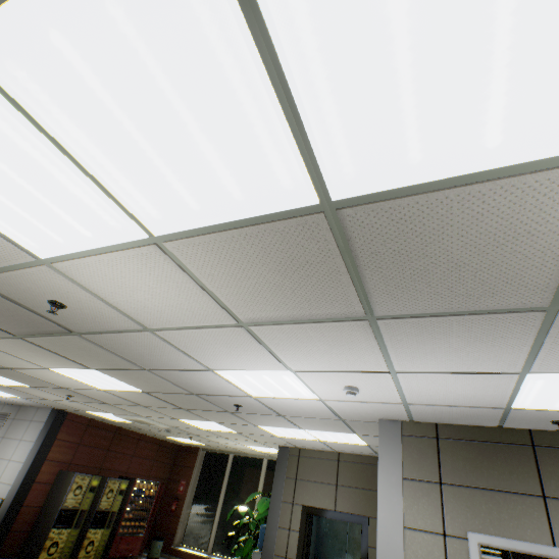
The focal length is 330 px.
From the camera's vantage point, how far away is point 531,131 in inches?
40.3

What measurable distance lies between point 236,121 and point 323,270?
0.90 meters

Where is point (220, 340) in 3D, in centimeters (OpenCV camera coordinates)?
(-52, 55, 292)

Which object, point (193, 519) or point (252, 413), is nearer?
point (252, 413)

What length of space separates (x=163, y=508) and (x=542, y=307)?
1345 cm

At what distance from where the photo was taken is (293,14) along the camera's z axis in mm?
918

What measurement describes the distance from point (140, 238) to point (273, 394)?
2.92 m

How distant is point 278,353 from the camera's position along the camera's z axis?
2.95 m

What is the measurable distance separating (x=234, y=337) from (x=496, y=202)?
2141mm

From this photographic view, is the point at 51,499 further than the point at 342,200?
Yes

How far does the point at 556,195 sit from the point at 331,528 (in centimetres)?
1048

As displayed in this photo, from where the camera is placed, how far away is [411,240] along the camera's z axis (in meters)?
1.50

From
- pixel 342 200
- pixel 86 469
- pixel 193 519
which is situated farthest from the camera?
pixel 193 519

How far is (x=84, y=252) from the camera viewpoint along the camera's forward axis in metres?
2.13

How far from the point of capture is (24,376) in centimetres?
583

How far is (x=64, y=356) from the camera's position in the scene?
431 centimetres

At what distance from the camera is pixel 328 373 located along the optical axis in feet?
10.4

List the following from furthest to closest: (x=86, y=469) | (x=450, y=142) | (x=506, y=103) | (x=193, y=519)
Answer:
(x=193, y=519), (x=86, y=469), (x=450, y=142), (x=506, y=103)

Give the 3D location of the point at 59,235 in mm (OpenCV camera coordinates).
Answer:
(-1280, -254, 1995)

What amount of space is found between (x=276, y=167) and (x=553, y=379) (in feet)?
8.98

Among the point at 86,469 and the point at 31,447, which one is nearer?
the point at 31,447

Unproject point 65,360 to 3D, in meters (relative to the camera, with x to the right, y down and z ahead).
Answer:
(-2.82, 1.09, 4.42)

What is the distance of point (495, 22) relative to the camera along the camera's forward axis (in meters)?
0.84
